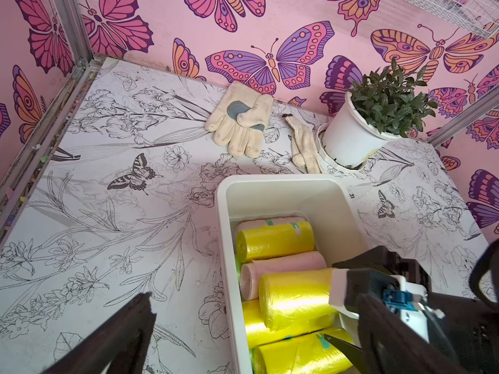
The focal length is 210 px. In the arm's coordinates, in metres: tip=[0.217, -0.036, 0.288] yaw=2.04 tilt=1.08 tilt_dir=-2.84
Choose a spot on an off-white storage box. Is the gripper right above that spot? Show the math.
Off-white storage box: pixel (290, 197)
Spot straight below the gripper: (198, 328)
Error right in the picture ≈ 0.115 m
Error up in the picture ≈ 0.173 m
Picture right, in the arm's axes = (cos(yaw), sin(yaw)) = (cos(2.04), sin(2.04)) = (-0.452, 0.892)
Picture up, in the arm's axes = (-sin(yaw), cos(yaw)) = (-0.892, -0.452)
Move = error right * picture right + error up * picture up = 0.115 * (-0.452, 0.892) + 0.173 * (-0.892, -0.452) = (-0.206, 0.024) m
Goal = tip + move = (0.217, -0.036) + (-0.206, 0.024) = (0.011, -0.012) m
Length of the move = sqrt((-0.206)^2 + 0.024^2) = 0.207 m
Lined up (within 0.02 m)? 0.207 >= 0.02, so no
